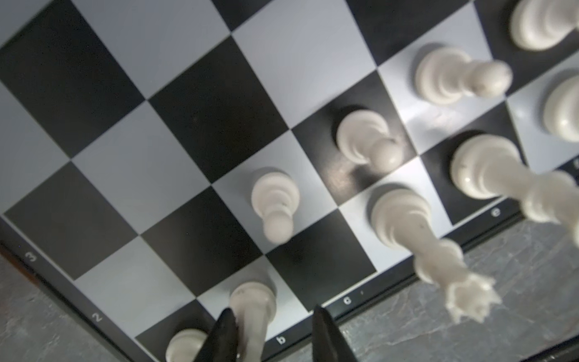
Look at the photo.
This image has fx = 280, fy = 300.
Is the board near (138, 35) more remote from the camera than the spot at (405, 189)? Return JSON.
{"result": false}
